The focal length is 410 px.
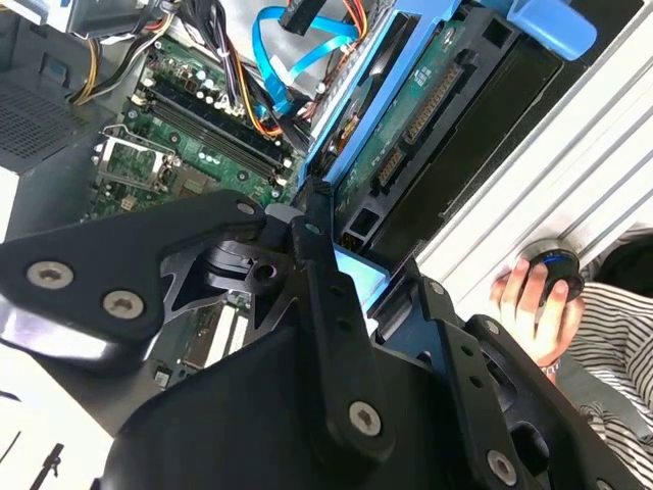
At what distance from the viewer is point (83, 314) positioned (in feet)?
0.202

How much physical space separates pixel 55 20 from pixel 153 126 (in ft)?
0.573

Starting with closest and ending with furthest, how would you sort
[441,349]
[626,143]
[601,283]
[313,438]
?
1. [313,438]
2. [441,349]
3. [626,143]
4. [601,283]

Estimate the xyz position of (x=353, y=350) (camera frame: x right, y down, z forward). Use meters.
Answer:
(0.005, 0.020, 0.076)

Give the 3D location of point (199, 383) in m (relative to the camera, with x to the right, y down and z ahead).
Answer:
(-0.020, 0.022, 0.064)

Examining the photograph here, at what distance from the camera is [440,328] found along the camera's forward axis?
10.0 cm

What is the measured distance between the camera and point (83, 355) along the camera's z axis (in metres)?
0.062

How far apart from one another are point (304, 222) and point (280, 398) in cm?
6.3

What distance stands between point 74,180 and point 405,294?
0.366m

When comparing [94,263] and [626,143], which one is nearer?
[94,263]

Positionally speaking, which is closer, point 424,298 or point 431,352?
point 431,352

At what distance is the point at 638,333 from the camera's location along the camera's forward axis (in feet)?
2.235

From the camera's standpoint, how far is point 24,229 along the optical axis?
0.322m

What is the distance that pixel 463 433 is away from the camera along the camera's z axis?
70mm

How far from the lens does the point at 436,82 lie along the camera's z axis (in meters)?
0.108

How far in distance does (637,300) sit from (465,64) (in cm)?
74.2

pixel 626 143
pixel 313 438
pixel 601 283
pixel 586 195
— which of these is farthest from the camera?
pixel 601 283

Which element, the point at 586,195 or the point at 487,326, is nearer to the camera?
the point at 487,326

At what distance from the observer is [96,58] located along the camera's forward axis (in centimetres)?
33.5

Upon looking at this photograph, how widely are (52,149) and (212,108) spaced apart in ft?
0.443

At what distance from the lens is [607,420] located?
64.6 cm

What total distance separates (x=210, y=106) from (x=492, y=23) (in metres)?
0.320

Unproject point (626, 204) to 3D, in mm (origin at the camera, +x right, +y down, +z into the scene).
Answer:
(341, -43, 452)
